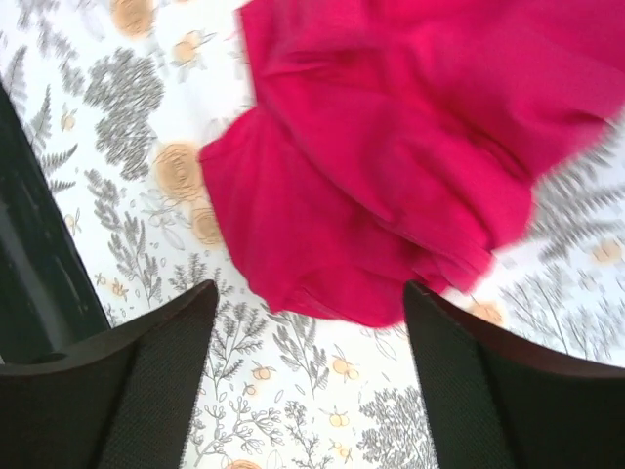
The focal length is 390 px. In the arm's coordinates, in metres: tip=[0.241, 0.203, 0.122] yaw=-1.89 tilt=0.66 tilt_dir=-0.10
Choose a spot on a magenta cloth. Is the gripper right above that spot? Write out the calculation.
Magenta cloth: at (402, 131)
Spot straight below the gripper: (336, 236)
Offset right in the picture ≈ 0.036 m
Offset up in the picture ≈ 0.061 m
Picture right, in the arm's axes = (cos(yaw), sin(yaw)) = (cos(-1.89), sin(-1.89)) = (-0.314, -0.949)
Picture up, in the arm's axes = (-sin(yaw), cos(yaw)) = (0.949, -0.314)
Move = offset right · picture right + offset up · picture up = 0.036 · (-0.314, -0.949) + 0.061 · (0.949, -0.314) = (0.047, -0.053) m
Goal = tip + move = (0.241, 0.203) + (0.047, -0.053) = (0.288, 0.150) m
Length of the move = √(0.047² + (-0.053)²) = 0.071 m
Lined up (within 0.02 m)? 0.071 ≥ 0.02, so no
